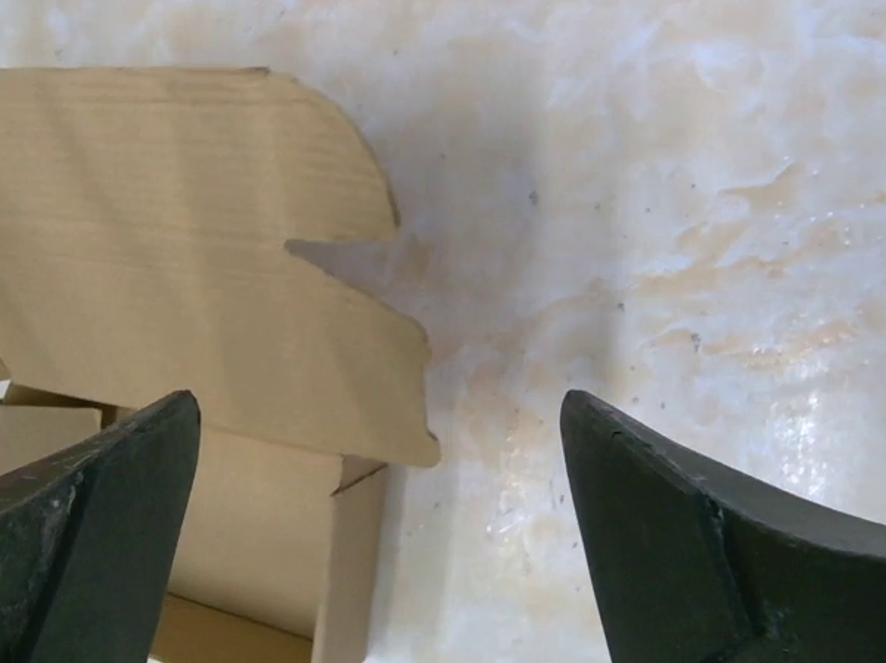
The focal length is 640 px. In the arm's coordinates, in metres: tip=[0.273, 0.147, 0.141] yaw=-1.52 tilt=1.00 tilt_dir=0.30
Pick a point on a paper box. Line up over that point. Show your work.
Paper box: at (112, 190)
Where the gripper would land: (495, 390)
Error right in the image: about -0.098 m
Error up in the image: about 0.065 m
Image right, in the arm's axes = (cos(yaw), sin(yaw)) = (cos(-1.52), sin(-1.52)) = (0.051, -0.999)
Image up, in the arm's axes = (-sin(yaw), cos(yaw)) = (0.999, 0.051)
Move = error right * image right + error up * image up = -0.098 * (0.051, -0.999) + 0.065 * (0.999, 0.051) = (0.060, 0.101) m
Target = tip + move = (0.273, 0.147) + (0.060, 0.101) = (0.333, 0.248) m
Length of the move = sqrt(0.060^2 + 0.101^2) = 0.117 m
Lined up already (within 0.02 m)? 0.117 >= 0.02, so no
